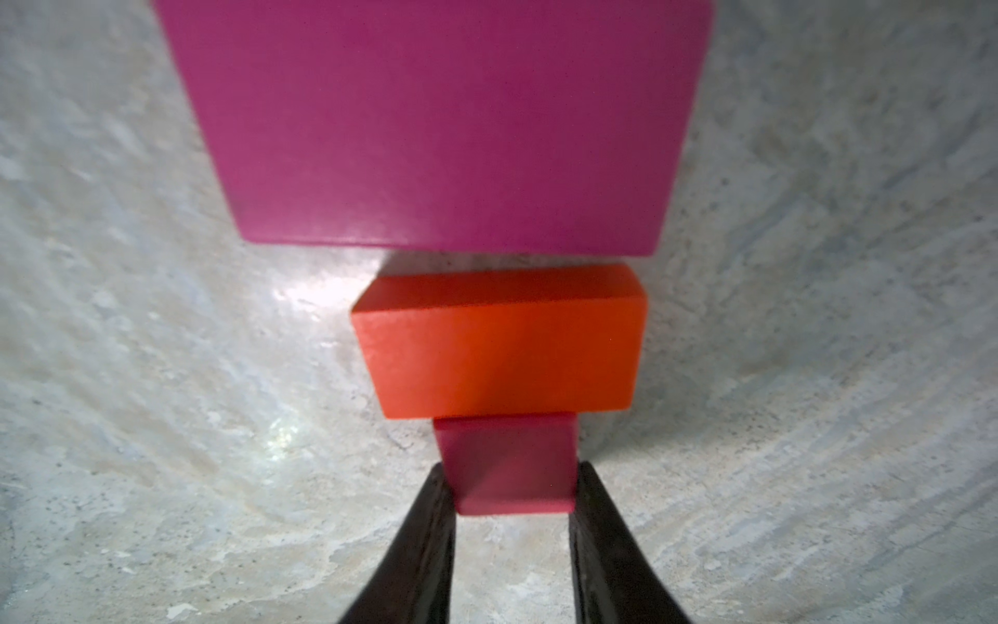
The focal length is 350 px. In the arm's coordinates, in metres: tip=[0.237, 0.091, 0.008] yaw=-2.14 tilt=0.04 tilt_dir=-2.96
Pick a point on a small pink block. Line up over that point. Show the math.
Small pink block: at (506, 454)
Going straight down, the gripper lands at: (509, 508)
Offset right in the picture ≈ -0.001 m
Offset up in the picture ≈ 0.026 m
Picture right, in the arm's axes = (cos(yaw), sin(yaw)) = (cos(-2.14), sin(-2.14)) = (-0.539, -0.842)
Picture up, in the arm's axes = (-sin(yaw), cos(yaw)) = (0.842, -0.539)
Move = offset right × picture right + offset up × picture up = -0.001 × (-0.539, -0.842) + 0.026 × (0.842, -0.539) = (0.022, -0.013) m
New position = tip + move = (0.237, 0.091) + (0.022, -0.013) = (0.259, 0.078) m
Length of the move = √(0.022² + (-0.013)²) = 0.026 m
Lined up before moving (within 0.02 m)? 0.026 ≥ 0.02, so no
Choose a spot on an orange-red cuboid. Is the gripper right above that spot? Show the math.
Orange-red cuboid: at (502, 350)
Going straight down, the gripper lands at: (509, 508)
Offset right in the picture ≈ -0.002 m
Offset up in the picture ≈ 0.051 m
Picture right, in the arm's axes = (cos(yaw), sin(yaw)) = (cos(-2.14), sin(-2.14)) = (-0.539, -0.842)
Picture up, in the arm's axes = (-sin(yaw), cos(yaw)) = (0.842, -0.539)
Move = offset right × picture right + offset up × picture up = -0.002 × (-0.539, -0.842) + 0.051 × (0.842, -0.539) = (0.044, -0.026) m
New position = tip + move = (0.237, 0.091) + (0.044, -0.026) = (0.281, 0.065) m
Length of the move = √(0.044² + (-0.026)²) = 0.051 m
Lined up (within 0.02 m)? 0.051 ≥ 0.02, so no
